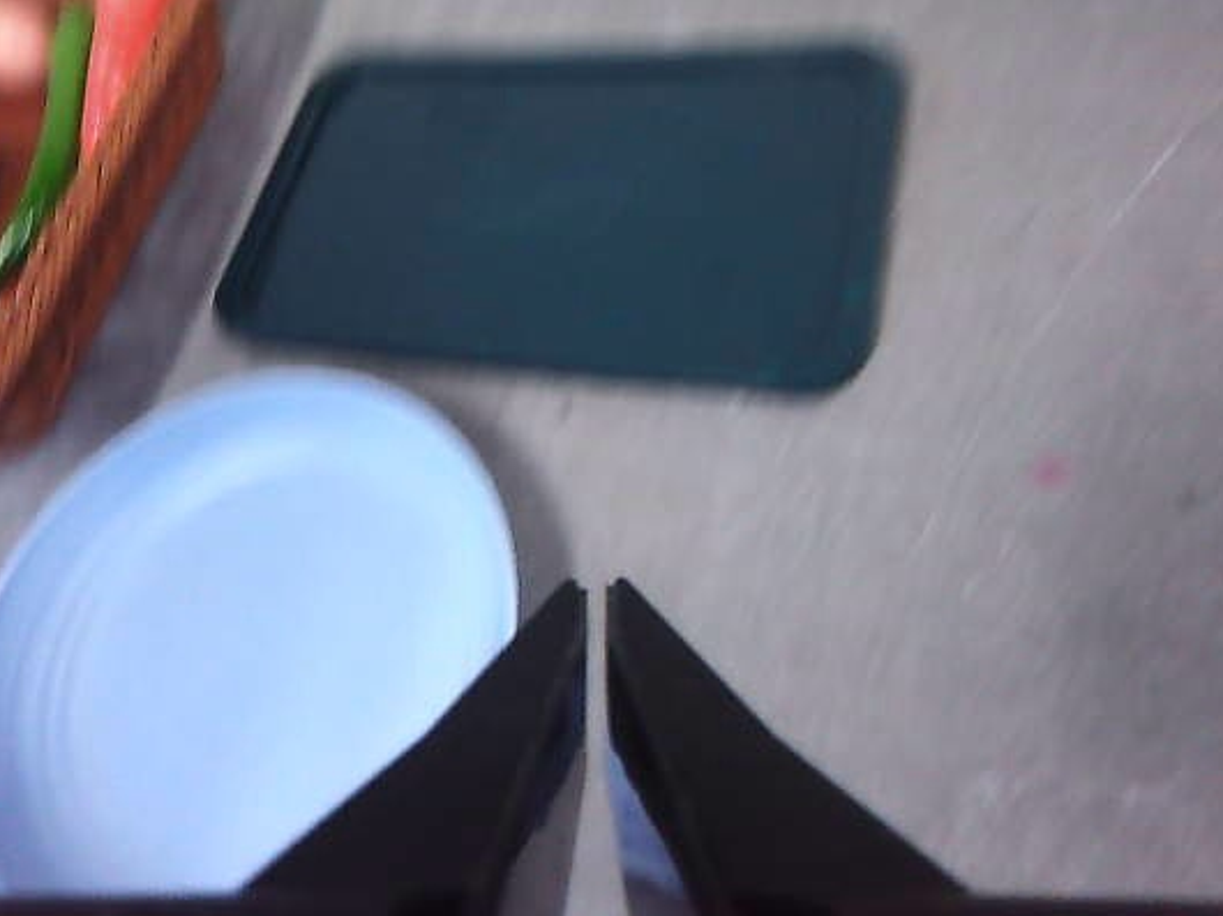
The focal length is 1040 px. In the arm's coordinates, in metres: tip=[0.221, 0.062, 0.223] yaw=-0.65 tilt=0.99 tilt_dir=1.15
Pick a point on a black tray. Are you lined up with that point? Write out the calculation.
Black tray: pixel (573, 215)
Going straight down, the gripper lands at: (818, 861)
Gap right in the image ~ -0.069 m
Gap up in the image ~ 0.234 m
Image right, in the arm's axes = (cos(yaw), sin(yaw)) = (cos(-0.65), sin(-0.65)) = (0.796, -0.605)
Image up, in the arm's axes = (-sin(yaw), cos(yaw)) = (0.605, 0.796)
Move = gap right * image right + gap up * image up = -0.069 * (0.796, -0.605) + 0.234 * (0.605, 0.796) = (0.087, 0.228) m
Goal = tip + move = (0.221, 0.062) + (0.087, 0.228) = (0.308, 0.290) m
Distance to move = sqrt(0.087**2 + 0.228**2) = 0.244 m
Lined up (within 0.02 m)? 0.244 >= 0.02, so no
